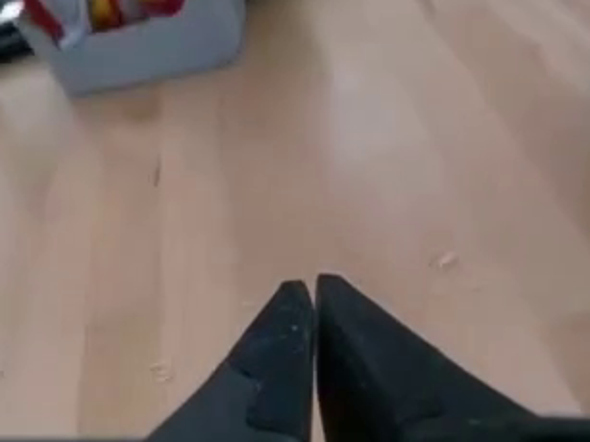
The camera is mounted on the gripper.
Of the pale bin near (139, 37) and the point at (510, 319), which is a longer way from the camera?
the pale bin near (139, 37)
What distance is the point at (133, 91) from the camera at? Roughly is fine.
55 centimetres
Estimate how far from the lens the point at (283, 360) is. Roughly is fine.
8 centimetres
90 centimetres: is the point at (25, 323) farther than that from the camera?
no
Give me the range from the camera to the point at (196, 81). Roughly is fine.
54 centimetres
